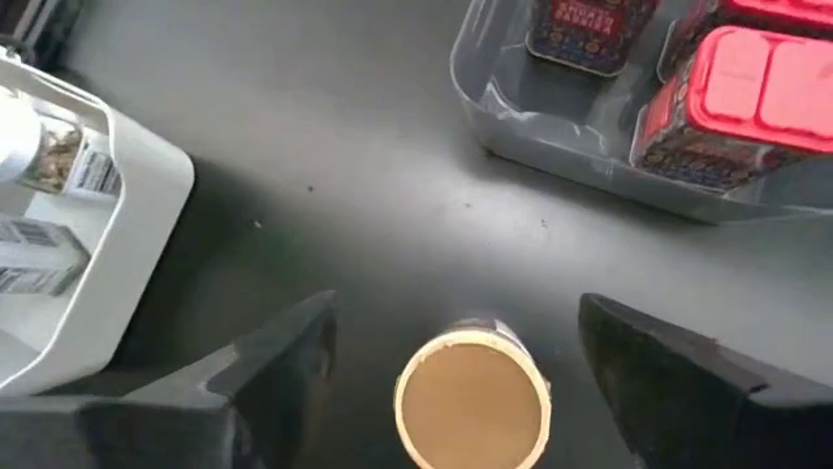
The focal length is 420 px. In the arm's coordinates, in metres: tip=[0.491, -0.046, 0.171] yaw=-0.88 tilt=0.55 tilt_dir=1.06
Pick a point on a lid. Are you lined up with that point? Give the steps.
Lid: at (471, 400)
Spot straight below the gripper: (495, 306)
Error right in the image ≈ -0.003 m
Error up in the image ≈ -0.032 m
Image right, in the arm's axes = (cos(yaw), sin(yaw)) = (cos(-0.88), sin(-0.88)) = (0.637, -0.771)
Image up, in the arm's axes = (-sin(yaw), cos(yaw)) = (0.771, 0.637)
Move = error right × image right + error up × image up = -0.003 × (0.637, -0.771) + (-0.032) × (0.771, 0.637) = (-0.027, -0.018) m
New position = tip + move = (0.491, -0.046) + (-0.027, -0.018) = (0.464, -0.064) m
Length of the move = √((-0.027)² + (-0.018)²) = 0.032 m
Lined up (within 0.02 m)? 0.032 ≥ 0.02, so no
